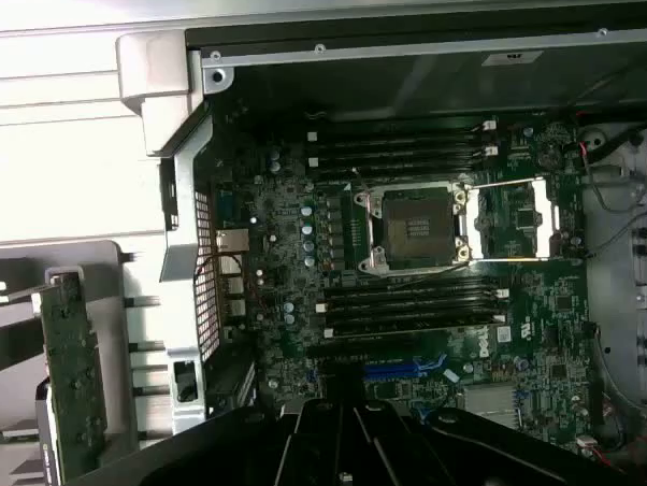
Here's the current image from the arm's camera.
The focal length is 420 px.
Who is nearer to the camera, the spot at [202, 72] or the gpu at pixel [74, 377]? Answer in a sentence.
Between the gpu at pixel [74, 377] and the spot at [202, 72], the nearer to the camera turns out to be the spot at [202, 72].
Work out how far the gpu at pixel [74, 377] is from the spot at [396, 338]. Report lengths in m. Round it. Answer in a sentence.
Going straight from the gpu at pixel [74, 377] to the spot at [396, 338] covers 0.25 meters.
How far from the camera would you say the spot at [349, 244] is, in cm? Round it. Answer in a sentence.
The range from the camera to the spot at [349, 244] is 35 centimeters.
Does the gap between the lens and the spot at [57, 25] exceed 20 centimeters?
Yes
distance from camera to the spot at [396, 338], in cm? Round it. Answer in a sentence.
Seen from the camera, the spot at [396, 338] lies at a depth of 35 centimeters.
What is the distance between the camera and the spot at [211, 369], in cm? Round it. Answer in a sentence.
The range from the camera to the spot at [211, 369] is 27 centimeters.
